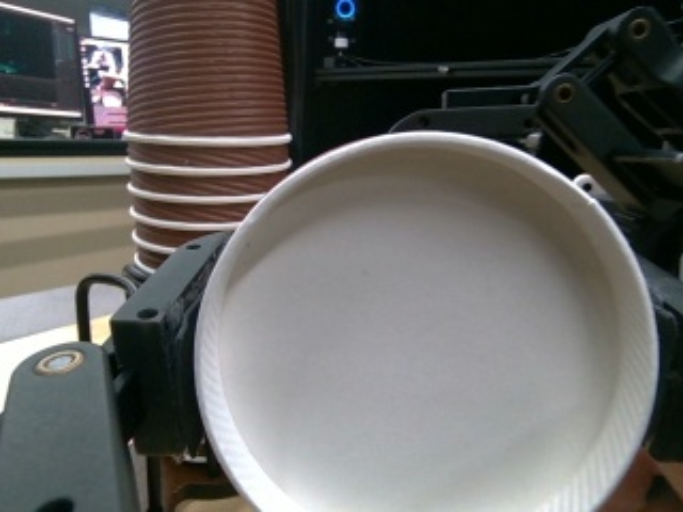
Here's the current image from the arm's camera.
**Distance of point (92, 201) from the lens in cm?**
Approximately 150.4 cm

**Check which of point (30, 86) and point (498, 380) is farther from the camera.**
Point (30, 86)

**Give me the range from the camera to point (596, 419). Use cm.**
Approximately 7.8 cm

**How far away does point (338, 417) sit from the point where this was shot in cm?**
Approximately 8.3 cm

